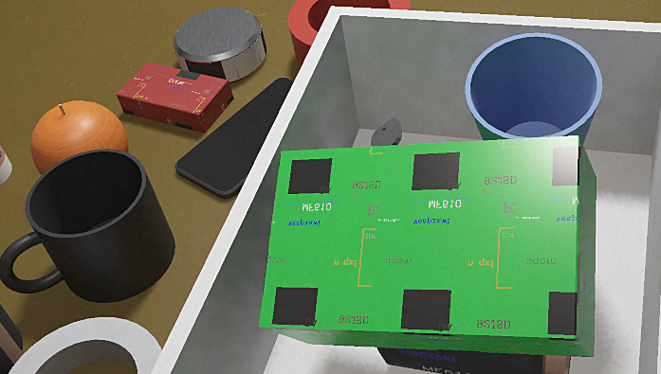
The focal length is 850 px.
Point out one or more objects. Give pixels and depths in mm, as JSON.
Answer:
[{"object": "phone", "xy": [234, 144], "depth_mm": 734}, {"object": "box", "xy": [175, 97], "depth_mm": 767}, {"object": "cup", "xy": [533, 88], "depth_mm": 561}, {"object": "mug", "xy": [89, 205], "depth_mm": 682}]

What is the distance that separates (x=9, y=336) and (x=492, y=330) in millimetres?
359

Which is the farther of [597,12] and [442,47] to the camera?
[597,12]

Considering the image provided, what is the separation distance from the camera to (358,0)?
0.81 metres

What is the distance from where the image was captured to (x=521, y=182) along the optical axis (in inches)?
16.89

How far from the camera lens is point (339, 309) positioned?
448 mm

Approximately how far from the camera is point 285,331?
0.47 meters

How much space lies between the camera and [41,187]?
25.08 inches

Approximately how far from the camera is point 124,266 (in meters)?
0.62

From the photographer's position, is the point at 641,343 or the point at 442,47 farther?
the point at 442,47

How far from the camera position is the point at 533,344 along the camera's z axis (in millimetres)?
425

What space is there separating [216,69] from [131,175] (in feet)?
0.56

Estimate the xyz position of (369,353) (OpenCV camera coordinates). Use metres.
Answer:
(0.026, 0.112, 0.574)

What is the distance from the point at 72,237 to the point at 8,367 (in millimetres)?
104

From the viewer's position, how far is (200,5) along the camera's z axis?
909mm

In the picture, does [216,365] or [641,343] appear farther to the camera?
[641,343]

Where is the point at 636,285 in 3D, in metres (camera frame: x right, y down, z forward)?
(0.210, 0.068, 0.579)

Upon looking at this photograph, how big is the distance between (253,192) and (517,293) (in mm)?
188
